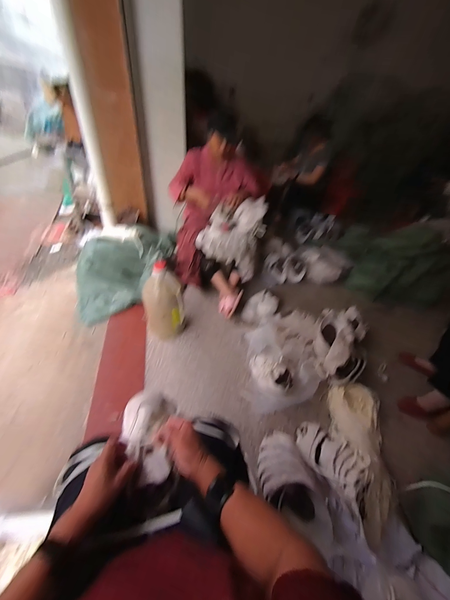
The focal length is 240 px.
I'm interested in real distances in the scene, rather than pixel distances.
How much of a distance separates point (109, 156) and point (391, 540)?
2257 millimetres

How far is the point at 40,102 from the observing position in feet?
6.256

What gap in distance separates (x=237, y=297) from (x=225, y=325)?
0.174 m

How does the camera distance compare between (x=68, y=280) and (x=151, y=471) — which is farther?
(x=68, y=280)

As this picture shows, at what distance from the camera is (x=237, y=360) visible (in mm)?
1198

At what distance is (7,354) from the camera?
1.322 meters

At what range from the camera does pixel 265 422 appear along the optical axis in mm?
979

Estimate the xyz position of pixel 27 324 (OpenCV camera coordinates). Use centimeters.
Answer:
(-116.5, 14.5, 142.8)

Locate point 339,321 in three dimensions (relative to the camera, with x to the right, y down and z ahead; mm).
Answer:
(596, 114, 1258)

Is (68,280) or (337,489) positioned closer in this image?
(337,489)

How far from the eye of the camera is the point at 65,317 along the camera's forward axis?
1.436 meters

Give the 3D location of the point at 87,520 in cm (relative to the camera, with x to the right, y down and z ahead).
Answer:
(-21.6, 34.6, 38.1)

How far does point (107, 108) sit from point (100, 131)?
0.441 ft

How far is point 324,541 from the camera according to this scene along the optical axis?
696mm

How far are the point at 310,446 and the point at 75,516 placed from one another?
0.721 meters

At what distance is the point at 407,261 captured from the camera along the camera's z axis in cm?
154.1

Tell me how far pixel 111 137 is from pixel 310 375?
1.772 metres

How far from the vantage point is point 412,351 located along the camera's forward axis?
1.274 meters

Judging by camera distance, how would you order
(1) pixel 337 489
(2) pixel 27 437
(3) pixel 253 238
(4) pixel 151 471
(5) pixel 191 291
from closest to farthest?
(4) pixel 151 471 < (1) pixel 337 489 < (2) pixel 27 437 < (3) pixel 253 238 < (5) pixel 191 291

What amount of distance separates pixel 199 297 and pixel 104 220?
0.998m

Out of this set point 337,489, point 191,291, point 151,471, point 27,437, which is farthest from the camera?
point 191,291

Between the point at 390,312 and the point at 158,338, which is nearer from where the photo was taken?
the point at 158,338

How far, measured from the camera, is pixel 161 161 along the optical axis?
1.628 meters
